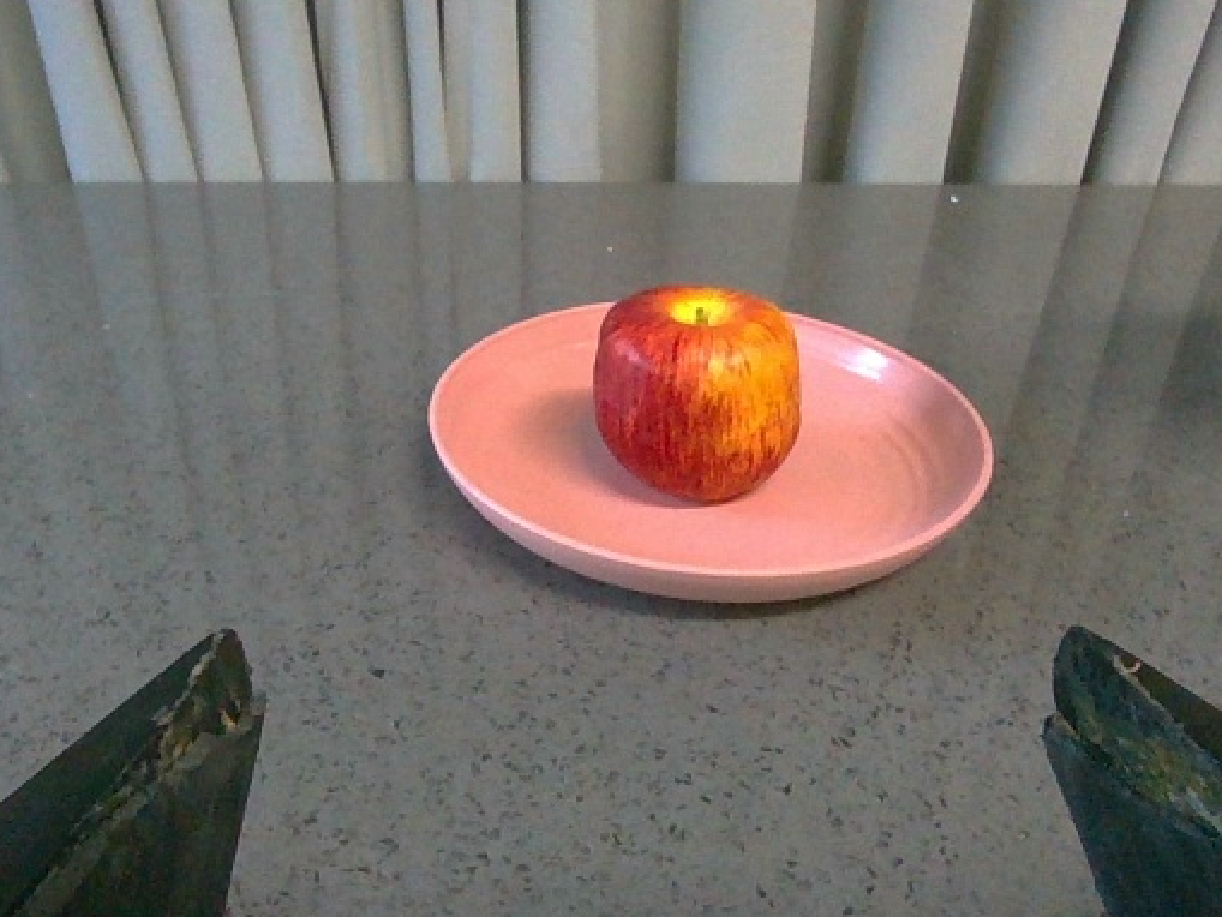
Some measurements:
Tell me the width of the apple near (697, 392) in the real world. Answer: 2.7 in
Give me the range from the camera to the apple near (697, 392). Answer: 11.7 in
